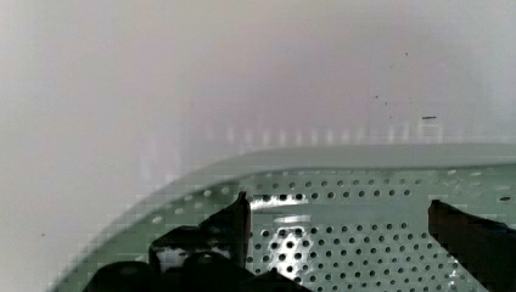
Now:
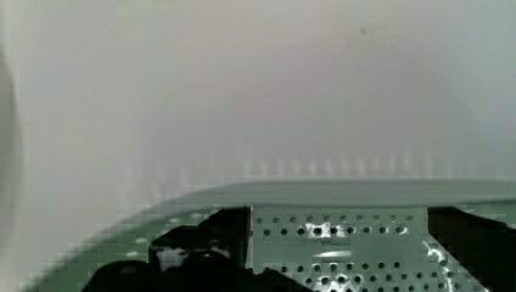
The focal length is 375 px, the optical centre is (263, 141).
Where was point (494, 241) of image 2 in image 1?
on the gripper
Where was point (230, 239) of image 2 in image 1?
on the gripper
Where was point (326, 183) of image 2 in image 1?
out of view
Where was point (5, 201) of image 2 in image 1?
out of view
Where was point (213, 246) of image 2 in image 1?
on the gripper
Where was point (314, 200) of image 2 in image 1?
out of view
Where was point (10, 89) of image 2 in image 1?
out of view
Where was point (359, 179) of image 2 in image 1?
out of view
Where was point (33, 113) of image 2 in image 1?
out of view
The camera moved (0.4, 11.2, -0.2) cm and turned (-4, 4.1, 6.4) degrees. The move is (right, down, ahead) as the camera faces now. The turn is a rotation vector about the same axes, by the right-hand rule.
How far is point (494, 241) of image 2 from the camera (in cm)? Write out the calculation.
Same point in image 1: it moves with the camera, so can't triangulate
Estimated depth ~ 12.4 cm
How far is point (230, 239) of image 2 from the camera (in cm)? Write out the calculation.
Same point in image 1: it moves with the camera, so can't triangulate
Estimated depth ~ 11.9 cm
